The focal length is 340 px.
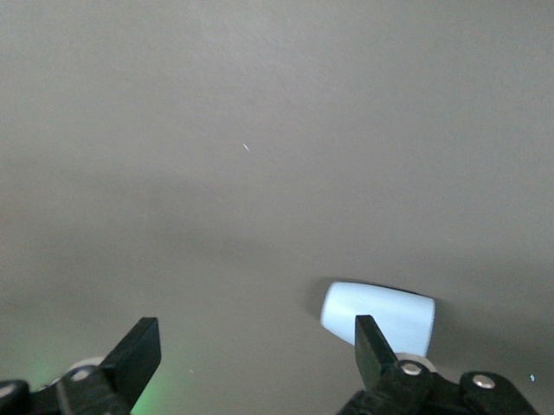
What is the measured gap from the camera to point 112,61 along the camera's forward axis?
44.0 centimetres

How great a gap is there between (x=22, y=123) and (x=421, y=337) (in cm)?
62.5

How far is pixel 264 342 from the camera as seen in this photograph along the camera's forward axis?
0.451 m

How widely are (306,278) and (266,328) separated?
0.308 feet

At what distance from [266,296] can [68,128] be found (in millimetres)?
373

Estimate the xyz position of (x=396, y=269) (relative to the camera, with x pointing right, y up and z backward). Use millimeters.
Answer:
(133, -66, -379)

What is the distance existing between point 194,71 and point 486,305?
0.428 metres

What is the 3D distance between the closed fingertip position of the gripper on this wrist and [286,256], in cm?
25.4

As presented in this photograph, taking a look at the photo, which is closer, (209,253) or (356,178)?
(356,178)

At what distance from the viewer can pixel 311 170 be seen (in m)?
0.387

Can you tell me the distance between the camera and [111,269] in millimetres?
511

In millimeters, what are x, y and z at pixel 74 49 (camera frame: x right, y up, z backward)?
(-280, 222, -455)

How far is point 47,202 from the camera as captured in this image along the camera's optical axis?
52.6 centimetres

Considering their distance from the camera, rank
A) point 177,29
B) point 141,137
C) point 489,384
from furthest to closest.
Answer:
point 141,137 > point 177,29 > point 489,384

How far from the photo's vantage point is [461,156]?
1.106 feet

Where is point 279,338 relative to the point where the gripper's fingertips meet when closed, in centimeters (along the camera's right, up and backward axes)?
(1.0, -10.6, -27.8)

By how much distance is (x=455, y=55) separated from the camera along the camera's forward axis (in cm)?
32.2

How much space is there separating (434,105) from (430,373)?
0.988ft

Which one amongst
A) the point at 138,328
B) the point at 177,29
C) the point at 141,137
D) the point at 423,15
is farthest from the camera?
the point at 141,137

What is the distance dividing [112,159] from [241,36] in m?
0.246

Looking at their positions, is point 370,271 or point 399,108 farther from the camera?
point 370,271

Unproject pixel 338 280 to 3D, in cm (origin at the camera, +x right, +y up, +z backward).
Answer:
(7.1, -8.3, -40.3)

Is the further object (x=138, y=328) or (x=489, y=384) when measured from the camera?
(x=138, y=328)

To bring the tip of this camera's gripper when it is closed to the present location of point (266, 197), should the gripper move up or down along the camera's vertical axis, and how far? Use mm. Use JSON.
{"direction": "up", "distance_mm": 79}

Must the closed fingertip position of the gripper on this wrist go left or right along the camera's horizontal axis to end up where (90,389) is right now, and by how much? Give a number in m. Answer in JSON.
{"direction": "left", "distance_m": 0.045}

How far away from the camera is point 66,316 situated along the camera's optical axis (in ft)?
1.848

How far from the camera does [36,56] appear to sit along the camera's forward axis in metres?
0.477
